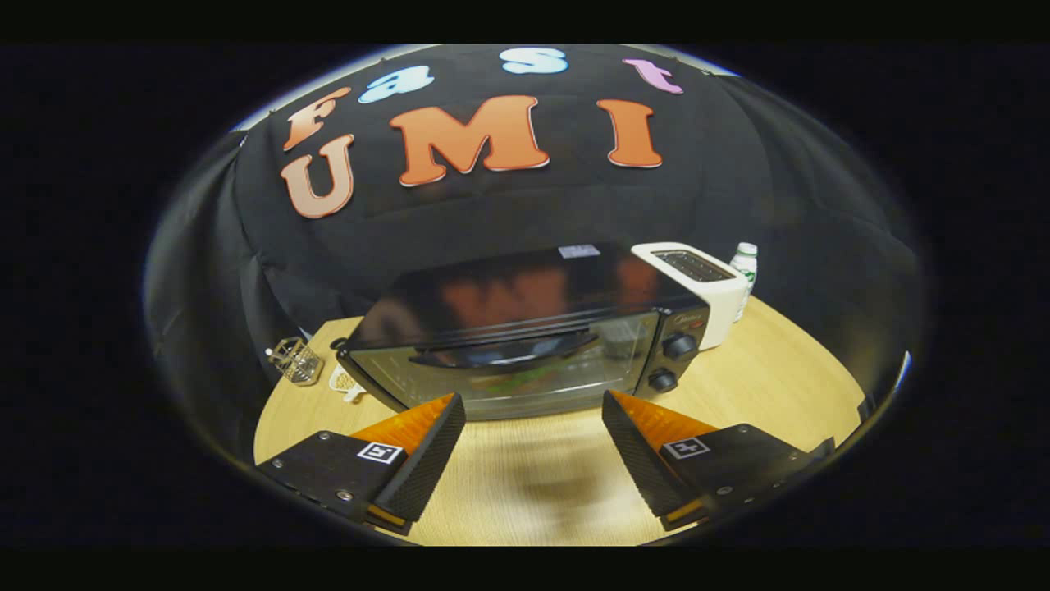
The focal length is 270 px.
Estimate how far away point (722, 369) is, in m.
0.364
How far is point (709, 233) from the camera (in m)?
0.647
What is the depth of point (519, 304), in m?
0.274
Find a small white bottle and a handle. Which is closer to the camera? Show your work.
Small white bottle: pixel (745, 259), depth ~ 36.8 cm
Handle: pixel (519, 351), depth ~ 22.4 cm
Compare the depths: 22.4 < 36.8
Closer: handle
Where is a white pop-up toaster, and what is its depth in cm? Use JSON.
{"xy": [705, 276], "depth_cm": 36.0}
